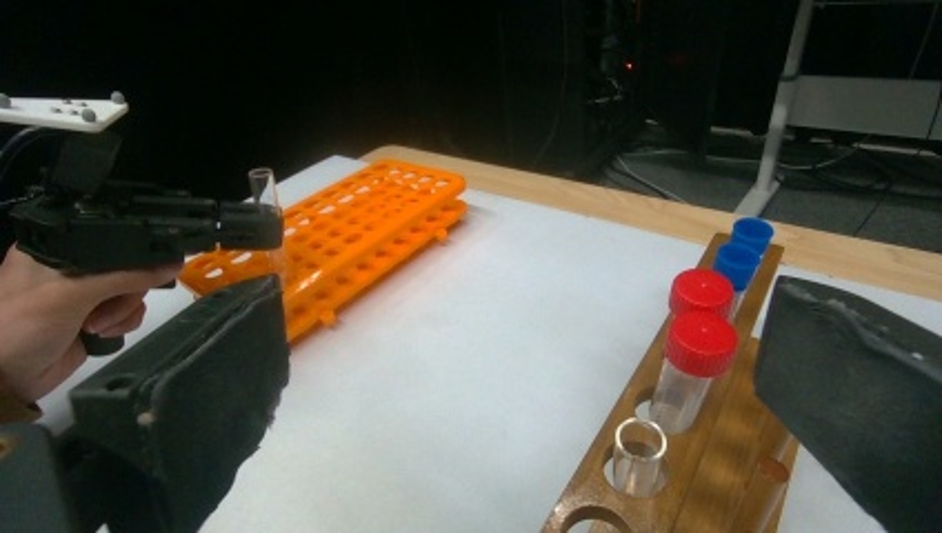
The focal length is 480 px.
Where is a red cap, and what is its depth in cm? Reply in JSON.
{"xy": [700, 334], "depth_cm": 15.4}
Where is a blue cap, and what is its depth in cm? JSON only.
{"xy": [736, 260], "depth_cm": 19.9}
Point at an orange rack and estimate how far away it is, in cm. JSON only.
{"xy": [365, 223], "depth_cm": 42.1}
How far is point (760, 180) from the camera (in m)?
1.55
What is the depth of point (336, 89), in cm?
140.4
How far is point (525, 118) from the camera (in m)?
1.63
